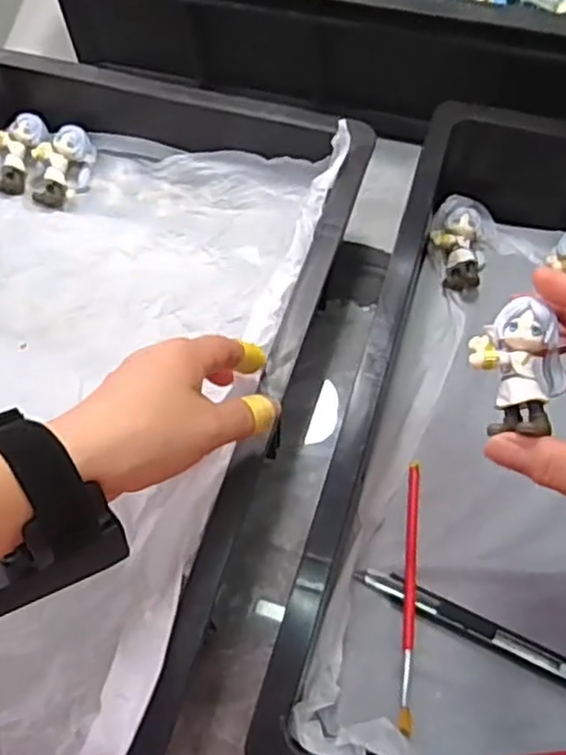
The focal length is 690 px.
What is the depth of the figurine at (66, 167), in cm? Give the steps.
Edges: (63, 126), (62, 208)
Real span across the line of sight: about 6.4 cm
Span in pixels = sqrt((63 - 62)^2 + (208 - 126)^2) = 82 px
Depth = focal length * real span / span in pixels = 690 * 6.4 / 82 = 53.9 cm
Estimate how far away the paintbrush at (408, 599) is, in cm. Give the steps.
Edges: (415, 462), (404, 736)
Real span across the line of sight: about 16.9 cm
Span in pixels = sqrt((415 - 404)^2 + (736 - 462)^2) = 274 px
Depth = focal length * real span / span in pixels = 690 * 16.9 / 274 = 42.6 cm
